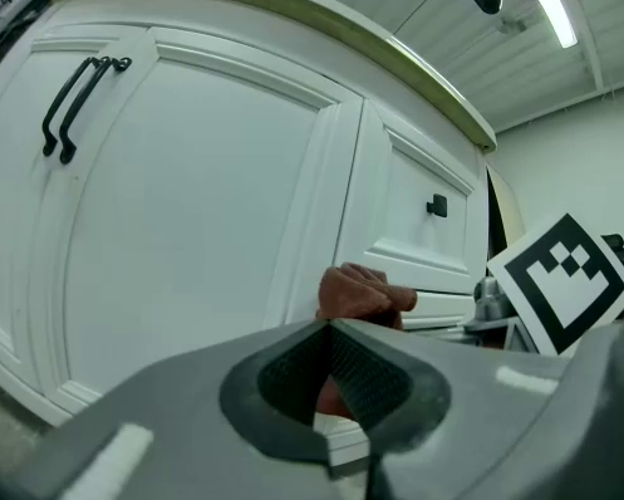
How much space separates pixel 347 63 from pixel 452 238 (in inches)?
12.11

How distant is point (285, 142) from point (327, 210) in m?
0.079

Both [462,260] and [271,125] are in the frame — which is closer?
[271,125]

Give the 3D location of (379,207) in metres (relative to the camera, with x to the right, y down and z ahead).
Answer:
(0.077, -0.047, 0.201)

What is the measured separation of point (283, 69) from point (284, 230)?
181mm

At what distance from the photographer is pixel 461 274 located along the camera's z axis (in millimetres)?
261

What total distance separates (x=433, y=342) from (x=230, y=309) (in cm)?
14.9

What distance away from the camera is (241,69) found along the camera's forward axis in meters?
0.141

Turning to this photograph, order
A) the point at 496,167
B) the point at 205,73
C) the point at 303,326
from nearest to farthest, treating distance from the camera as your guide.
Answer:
the point at 303,326
the point at 205,73
the point at 496,167

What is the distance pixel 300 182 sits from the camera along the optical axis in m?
0.171

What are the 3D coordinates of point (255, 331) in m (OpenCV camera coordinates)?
(-0.050, 0.072, 0.162)

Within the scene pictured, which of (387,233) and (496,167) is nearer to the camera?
(387,233)

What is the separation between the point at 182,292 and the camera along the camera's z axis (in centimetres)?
14.2

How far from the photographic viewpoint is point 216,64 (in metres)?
0.132

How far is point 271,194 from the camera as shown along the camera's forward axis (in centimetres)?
16.4

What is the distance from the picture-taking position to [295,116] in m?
0.168

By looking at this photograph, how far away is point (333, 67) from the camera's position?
0.577 feet

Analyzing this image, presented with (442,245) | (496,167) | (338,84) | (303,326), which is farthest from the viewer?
(496,167)

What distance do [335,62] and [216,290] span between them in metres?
0.303

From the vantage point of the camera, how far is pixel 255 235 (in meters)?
0.161

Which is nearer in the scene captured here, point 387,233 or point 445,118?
point 387,233

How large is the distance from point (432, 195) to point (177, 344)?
1.149 feet

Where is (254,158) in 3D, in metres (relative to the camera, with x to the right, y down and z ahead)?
(-0.054, -0.082, 0.157)
